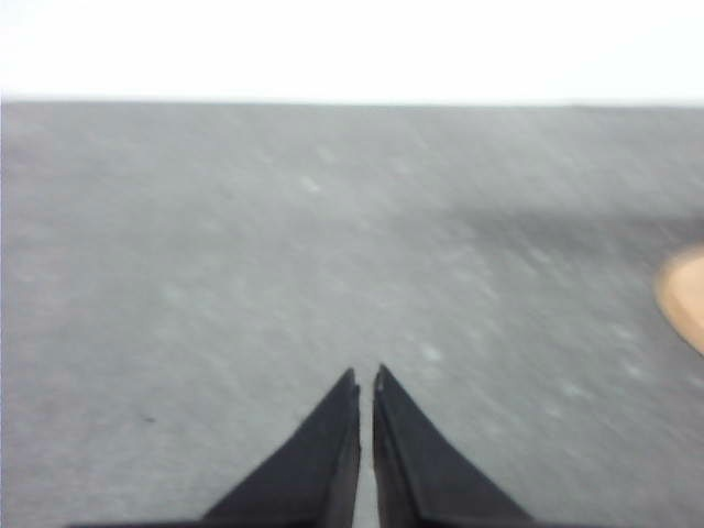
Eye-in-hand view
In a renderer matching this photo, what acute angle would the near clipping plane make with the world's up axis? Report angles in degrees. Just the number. 34
